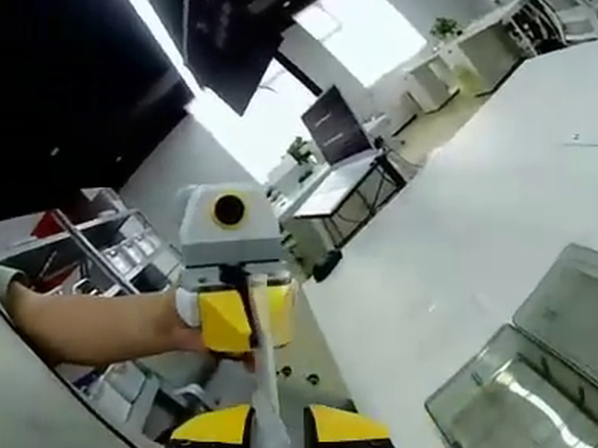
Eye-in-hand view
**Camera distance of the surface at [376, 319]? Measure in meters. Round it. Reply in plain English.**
The surface at [376, 319] sits 0.5 m from the camera.

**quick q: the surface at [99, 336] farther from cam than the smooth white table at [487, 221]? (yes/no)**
No.

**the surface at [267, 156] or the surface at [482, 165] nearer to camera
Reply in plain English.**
Depth-wise, of the surface at [267, 156] and the surface at [482, 165], the nearer is the surface at [482, 165].

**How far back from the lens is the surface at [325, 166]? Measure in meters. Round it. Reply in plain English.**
In this image, the depth of the surface at [325, 166] is roughly 2.5 m.

